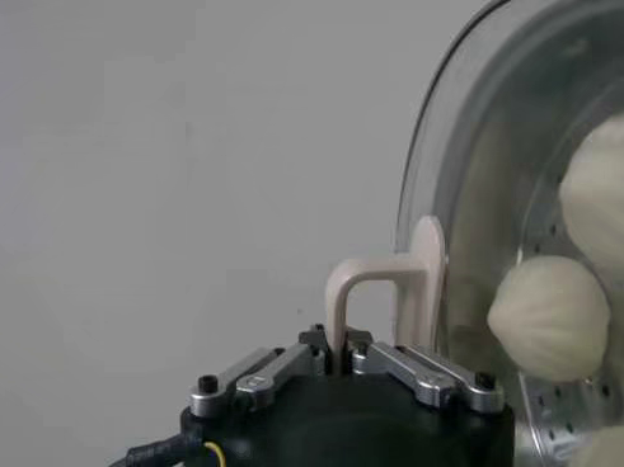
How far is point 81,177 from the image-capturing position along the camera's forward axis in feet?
1.68

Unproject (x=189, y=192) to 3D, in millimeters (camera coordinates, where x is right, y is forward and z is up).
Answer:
(-150, 514, 51)

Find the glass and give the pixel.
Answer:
(460,179)

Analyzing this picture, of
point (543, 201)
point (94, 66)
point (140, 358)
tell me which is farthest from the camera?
point (140, 358)

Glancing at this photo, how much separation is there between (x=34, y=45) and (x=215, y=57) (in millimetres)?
217

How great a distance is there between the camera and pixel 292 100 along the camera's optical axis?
0.50 meters

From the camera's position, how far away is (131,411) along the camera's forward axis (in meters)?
0.55

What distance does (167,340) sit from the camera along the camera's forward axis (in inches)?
21.08

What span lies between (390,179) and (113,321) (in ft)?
1.30

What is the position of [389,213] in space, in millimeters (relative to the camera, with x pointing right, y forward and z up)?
(96, 522, 24)

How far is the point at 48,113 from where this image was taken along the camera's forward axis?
504mm

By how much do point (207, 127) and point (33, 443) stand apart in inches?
19.09

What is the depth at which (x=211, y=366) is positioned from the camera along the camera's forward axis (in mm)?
540

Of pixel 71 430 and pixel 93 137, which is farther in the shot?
pixel 71 430

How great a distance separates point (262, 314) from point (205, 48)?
12.94 inches

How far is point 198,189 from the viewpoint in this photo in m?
0.51

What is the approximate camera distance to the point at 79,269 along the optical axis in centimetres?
52.7

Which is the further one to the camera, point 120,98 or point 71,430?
point 71,430
